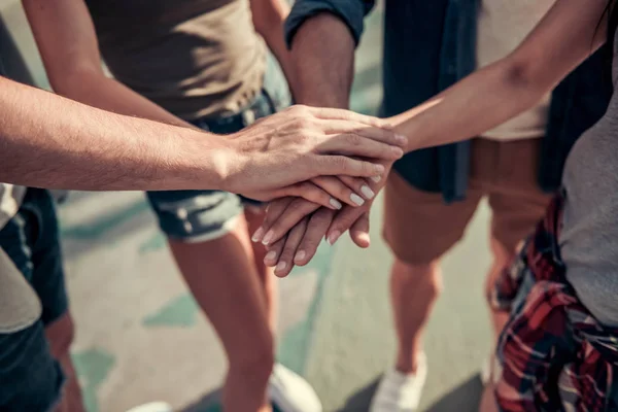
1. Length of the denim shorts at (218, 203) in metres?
0.36 meters.
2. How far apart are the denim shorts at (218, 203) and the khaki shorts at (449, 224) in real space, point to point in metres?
0.47 meters.
